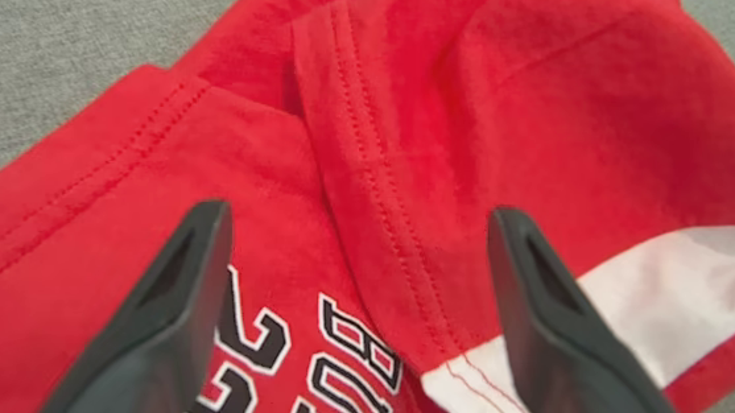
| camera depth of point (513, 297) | 3.5 inches |
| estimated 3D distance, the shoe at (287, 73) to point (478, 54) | no shoe in view |
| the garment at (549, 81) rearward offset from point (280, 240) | 0.9 inches |
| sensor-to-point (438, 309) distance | 5.9 inches |
